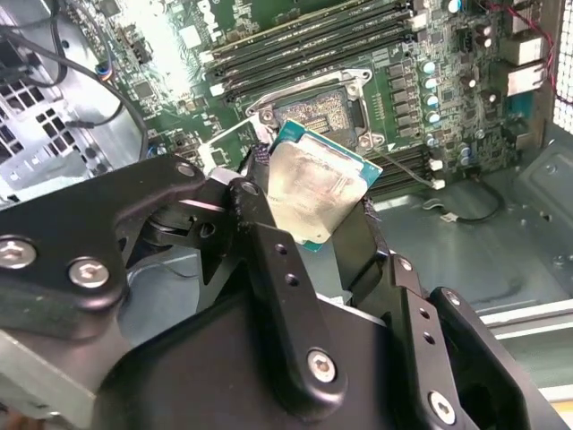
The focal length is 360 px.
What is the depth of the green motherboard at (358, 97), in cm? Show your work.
Real span ≈ 31.0 cm
Edges: (129, 97), (530, 97)
Apparent span = 530 - 129 = 401 px
Distance = focal length * real span / apparent span = 360 * 31.0 / 401 = 27.8 cm
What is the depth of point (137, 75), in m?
0.273
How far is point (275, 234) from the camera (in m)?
0.092
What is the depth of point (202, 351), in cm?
6.1
